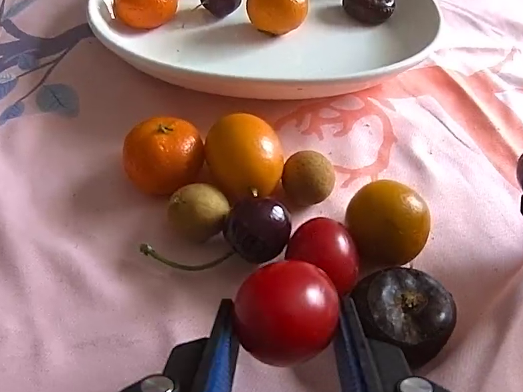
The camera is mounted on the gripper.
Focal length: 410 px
Can you tell whether the red tomato at [285, 313] is broader than 0.05m?
A. Yes
B. No
B. No
In terms of depth, which comes first from the camera: the white plate or the red tomato at [285, 313]?
A. the red tomato
B. the white plate
A. the red tomato
